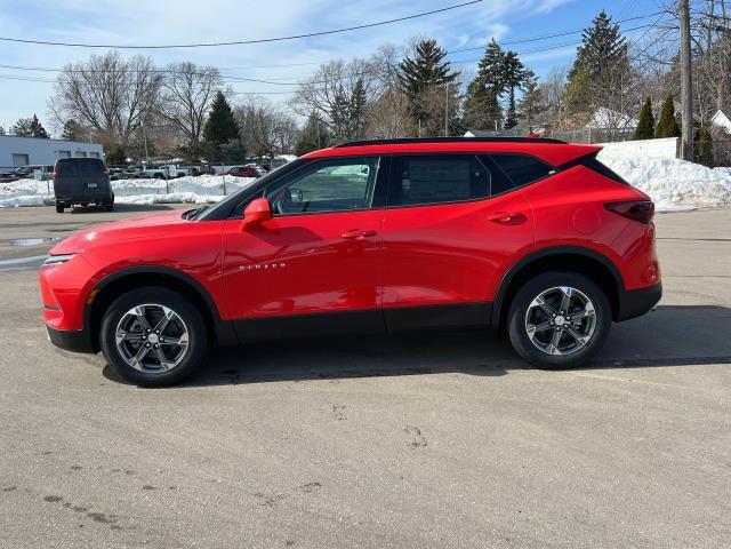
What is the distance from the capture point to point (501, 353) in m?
5.22

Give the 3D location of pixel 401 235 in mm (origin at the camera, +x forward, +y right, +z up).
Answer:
(4453, 269, 294)

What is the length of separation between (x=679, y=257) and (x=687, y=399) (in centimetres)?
645

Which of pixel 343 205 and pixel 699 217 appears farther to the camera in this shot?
pixel 699 217

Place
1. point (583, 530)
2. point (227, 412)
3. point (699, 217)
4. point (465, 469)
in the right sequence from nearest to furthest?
point (583, 530)
point (465, 469)
point (227, 412)
point (699, 217)

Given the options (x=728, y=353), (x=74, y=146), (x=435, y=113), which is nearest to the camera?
(x=728, y=353)

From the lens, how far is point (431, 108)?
214 feet

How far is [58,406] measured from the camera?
4.25 m

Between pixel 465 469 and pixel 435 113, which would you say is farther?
pixel 435 113

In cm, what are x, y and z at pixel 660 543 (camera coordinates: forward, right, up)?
(267, 132, -121)

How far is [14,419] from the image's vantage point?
4035 millimetres

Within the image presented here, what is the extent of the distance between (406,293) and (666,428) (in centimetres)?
195

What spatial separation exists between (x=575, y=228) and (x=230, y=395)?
290 cm

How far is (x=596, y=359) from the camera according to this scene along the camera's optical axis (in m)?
5.05

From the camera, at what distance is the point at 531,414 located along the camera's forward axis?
3996 mm

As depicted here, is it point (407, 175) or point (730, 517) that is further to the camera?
point (407, 175)

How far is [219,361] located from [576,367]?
2987 mm

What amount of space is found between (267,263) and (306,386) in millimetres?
983

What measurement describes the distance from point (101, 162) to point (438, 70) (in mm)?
57167

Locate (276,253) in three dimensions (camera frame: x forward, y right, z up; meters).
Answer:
(4.36, -0.65, 0.15)

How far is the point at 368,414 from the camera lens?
13.3ft

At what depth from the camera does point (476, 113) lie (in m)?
75.2

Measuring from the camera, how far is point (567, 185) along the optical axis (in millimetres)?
4676
